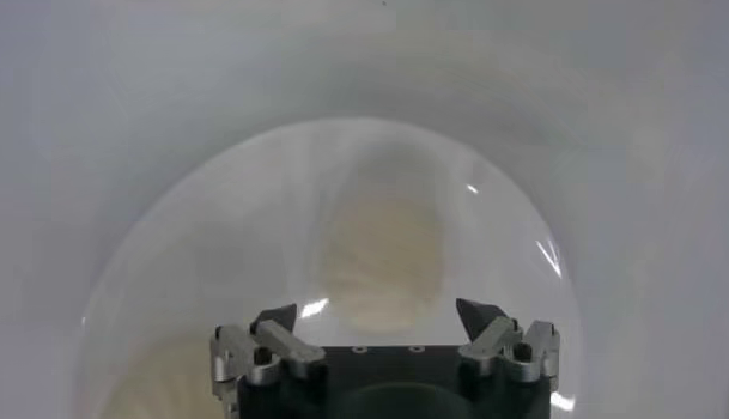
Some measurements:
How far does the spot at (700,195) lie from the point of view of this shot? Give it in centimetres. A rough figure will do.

34 cm.

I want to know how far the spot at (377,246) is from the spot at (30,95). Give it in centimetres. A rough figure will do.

21 cm.

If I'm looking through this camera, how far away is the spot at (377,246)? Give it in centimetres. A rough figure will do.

25 cm.

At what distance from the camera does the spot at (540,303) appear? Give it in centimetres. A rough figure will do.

29 cm.

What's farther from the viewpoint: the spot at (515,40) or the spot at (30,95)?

The spot at (515,40).

